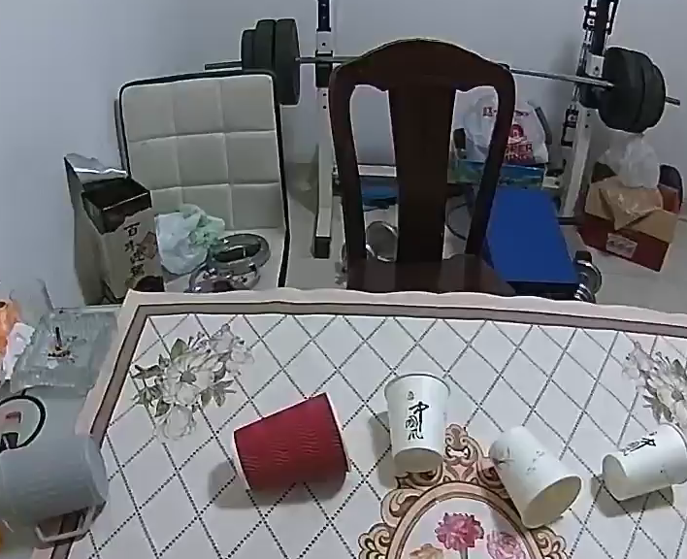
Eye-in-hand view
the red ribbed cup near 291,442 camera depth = 557 millimeters
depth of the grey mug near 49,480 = 511 millimeters
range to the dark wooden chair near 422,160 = 1361 millimeters
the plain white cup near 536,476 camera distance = 534 millimeters
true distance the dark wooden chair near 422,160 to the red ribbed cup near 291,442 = 943 millimeters
